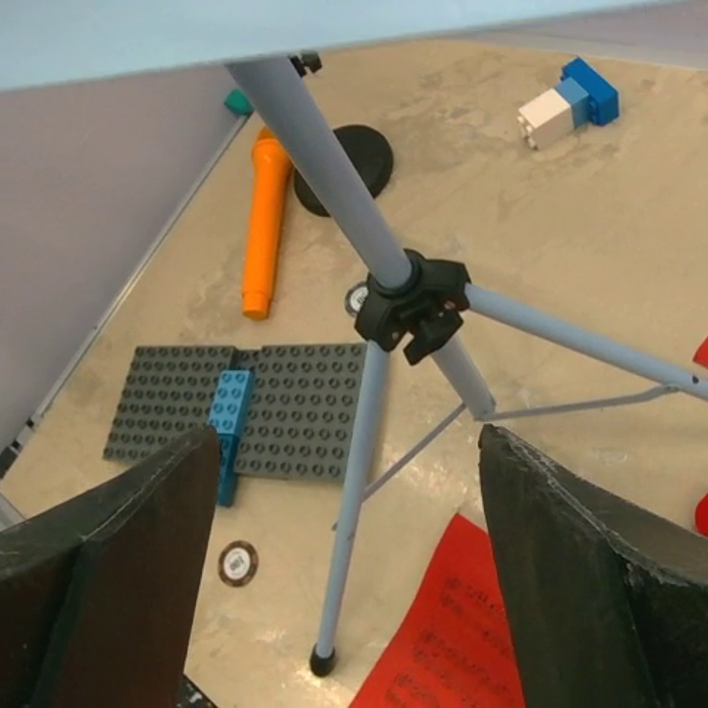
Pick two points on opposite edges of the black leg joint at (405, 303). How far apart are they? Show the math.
Real size ≈ 4.8 cm
Edge pixels: (369, 293), (462, 321)
Size in the image = √((462 - 369)² + (321 - 293)²) = 97 px
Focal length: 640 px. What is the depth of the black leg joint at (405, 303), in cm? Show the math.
Distance from the camera = focal length · real size / size in the image = 640 · 4.8 / 97 = 31.7 cm
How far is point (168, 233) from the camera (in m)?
0.791
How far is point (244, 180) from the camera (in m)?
0.773
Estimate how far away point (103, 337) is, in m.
0.757
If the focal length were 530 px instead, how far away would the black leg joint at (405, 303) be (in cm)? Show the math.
Distance from the camera = focal length · real size / size in the image = 530 · 4.8 / 97 = 26.2 cm
